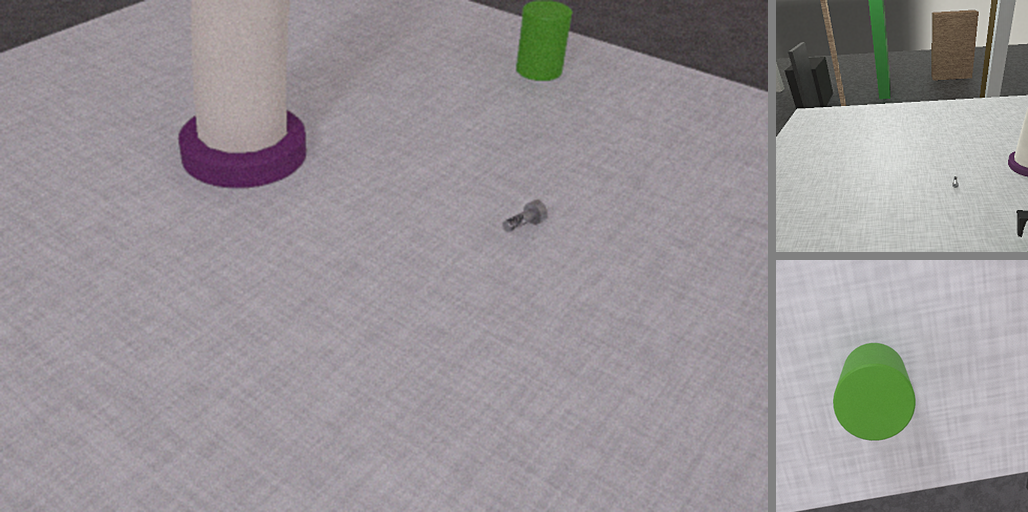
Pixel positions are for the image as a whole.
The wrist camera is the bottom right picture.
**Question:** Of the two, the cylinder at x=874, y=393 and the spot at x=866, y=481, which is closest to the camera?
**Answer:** the cylinder at x=874, y=393

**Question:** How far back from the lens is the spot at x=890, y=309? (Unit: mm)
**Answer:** around 199 mm

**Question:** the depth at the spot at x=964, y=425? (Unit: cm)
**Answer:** around 22.7 cm

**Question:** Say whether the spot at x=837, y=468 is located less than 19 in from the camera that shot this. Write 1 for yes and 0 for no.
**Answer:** 1

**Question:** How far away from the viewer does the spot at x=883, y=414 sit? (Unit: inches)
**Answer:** around 6.3 in

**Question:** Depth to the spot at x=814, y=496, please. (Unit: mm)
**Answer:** around 234 mm

